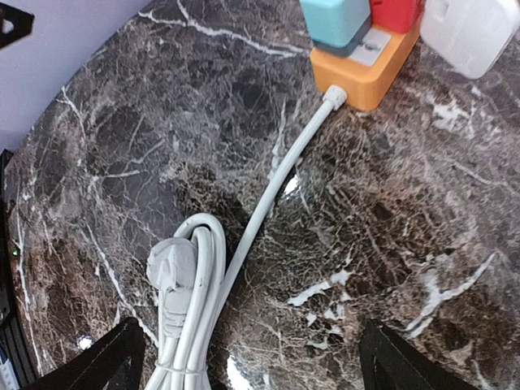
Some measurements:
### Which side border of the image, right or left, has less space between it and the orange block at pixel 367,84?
right

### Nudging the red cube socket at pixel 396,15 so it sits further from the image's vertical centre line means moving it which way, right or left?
right

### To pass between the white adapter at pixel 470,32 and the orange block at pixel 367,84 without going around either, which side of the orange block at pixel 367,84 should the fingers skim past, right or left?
right

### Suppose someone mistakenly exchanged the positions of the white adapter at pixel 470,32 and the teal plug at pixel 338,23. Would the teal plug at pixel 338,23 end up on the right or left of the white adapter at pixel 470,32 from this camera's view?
right

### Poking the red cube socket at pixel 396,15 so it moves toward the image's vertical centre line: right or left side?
right

